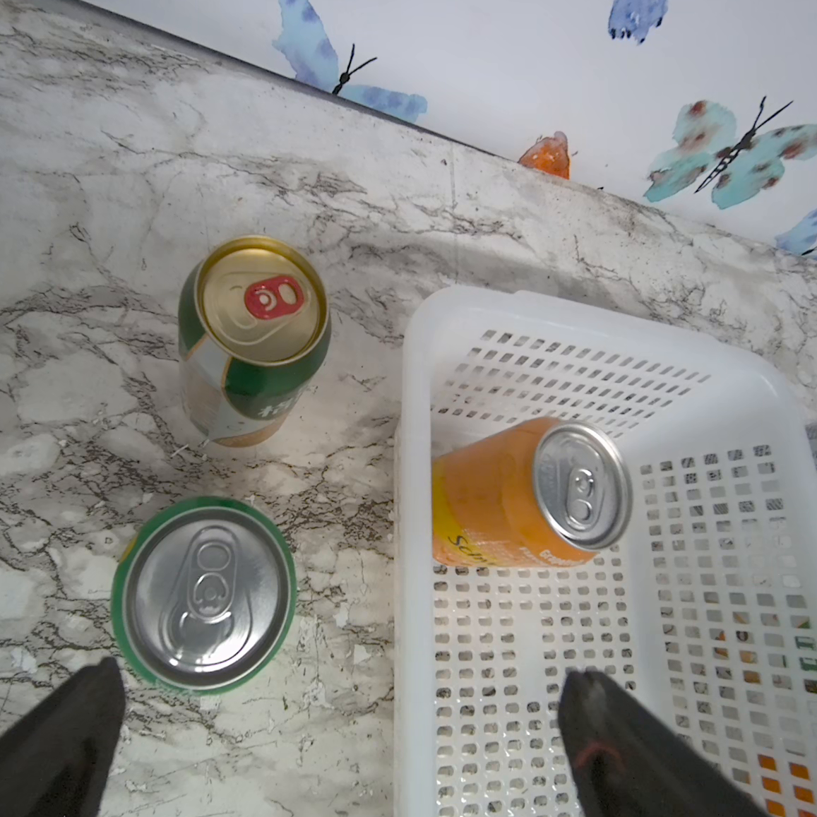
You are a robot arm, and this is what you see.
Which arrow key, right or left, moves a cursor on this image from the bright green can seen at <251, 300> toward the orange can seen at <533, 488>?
right
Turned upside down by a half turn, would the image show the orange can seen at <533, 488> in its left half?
yes
